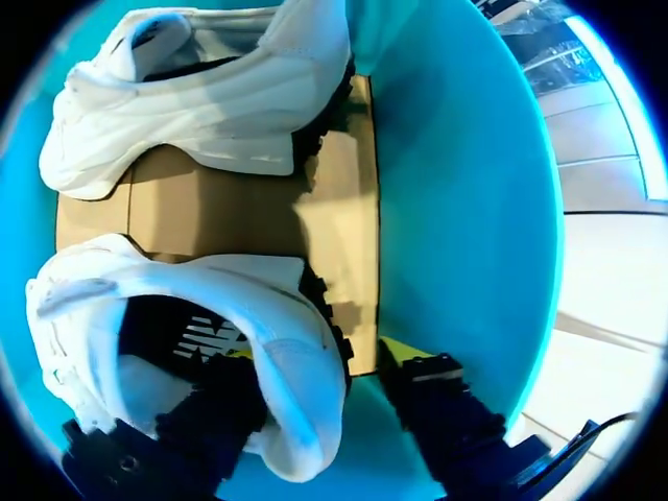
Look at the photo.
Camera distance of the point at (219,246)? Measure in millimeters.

Looks like 144 mm.

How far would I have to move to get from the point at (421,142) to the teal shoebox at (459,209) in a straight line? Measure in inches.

I'd say 2.0 in.

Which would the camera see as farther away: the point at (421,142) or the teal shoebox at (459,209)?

The point at (421,142) is more distant.

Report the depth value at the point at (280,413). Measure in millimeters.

Somewhere near 56 mm.

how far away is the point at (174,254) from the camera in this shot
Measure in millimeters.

Maybe 135 mm.

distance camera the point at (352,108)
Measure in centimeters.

16.0 cm.

